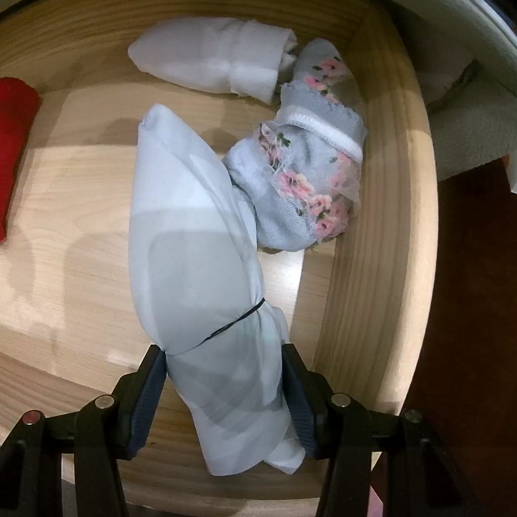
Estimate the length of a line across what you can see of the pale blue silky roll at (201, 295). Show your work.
Physical size ≈ 4.6 cm
Endpoints: (137, 315), (262, 277)
Size in the image = √((262 − 137)² + (315 − 277)²) = 131 px
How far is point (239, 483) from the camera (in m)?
0.089
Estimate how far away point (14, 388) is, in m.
0.114
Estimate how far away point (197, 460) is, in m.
0.102
